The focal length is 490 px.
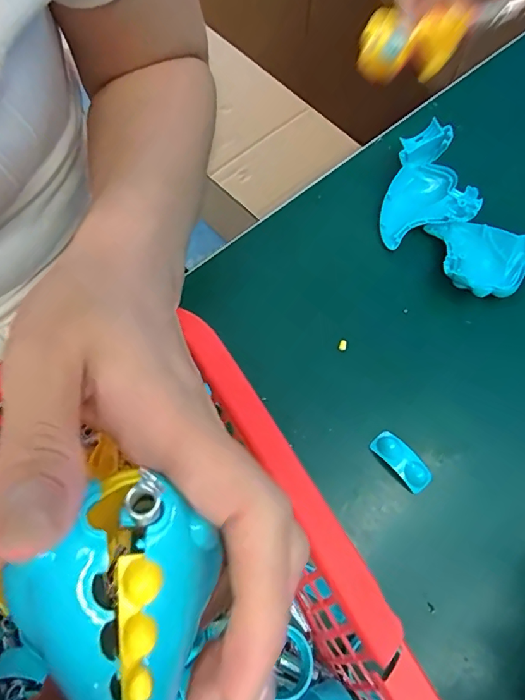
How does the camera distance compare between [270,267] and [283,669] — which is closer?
[283,669]

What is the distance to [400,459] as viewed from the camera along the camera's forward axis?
0.824 feet

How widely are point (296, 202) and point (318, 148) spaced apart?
0.311 metres

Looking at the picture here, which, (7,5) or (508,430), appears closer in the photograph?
(7,5)

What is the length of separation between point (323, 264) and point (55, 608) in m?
0.237

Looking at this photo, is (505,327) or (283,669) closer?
(283,669)

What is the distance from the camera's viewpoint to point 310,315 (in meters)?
0.297

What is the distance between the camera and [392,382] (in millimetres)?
286

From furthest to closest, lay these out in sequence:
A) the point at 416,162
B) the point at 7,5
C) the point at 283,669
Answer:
the point at 416,162, the point at 283,669, the point at 7,5

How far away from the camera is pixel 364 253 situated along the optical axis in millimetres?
305

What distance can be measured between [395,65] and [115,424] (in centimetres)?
61.4

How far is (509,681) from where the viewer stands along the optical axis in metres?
0.224

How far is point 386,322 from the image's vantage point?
29.2 cm

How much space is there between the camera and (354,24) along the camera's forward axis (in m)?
0.862

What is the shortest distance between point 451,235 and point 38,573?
288 millimetres

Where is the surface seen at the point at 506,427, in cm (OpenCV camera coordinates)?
(13.7, 4.4, 27.8)

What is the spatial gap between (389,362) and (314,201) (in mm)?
113

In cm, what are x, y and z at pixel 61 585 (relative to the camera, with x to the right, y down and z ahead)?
(-4.7, 5.5, 11.2)

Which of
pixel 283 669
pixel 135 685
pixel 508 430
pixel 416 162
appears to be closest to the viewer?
pixel 135 685

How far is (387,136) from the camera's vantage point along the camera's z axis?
0.339m

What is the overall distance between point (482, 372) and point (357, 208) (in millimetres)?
125

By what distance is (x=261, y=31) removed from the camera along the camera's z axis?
98.0cm

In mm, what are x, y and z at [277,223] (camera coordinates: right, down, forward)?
(9, -80, 308)
